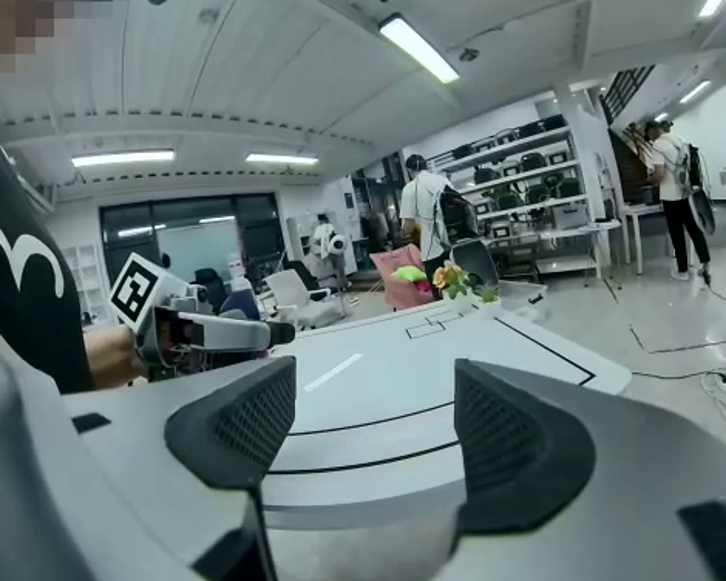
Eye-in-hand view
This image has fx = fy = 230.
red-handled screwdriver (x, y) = No red-handled screwdriver visible
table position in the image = x=396, y=394
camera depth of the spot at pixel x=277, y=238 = 15.6 feet
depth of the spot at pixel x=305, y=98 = 7.3 feet
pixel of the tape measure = Can't see any tape measure
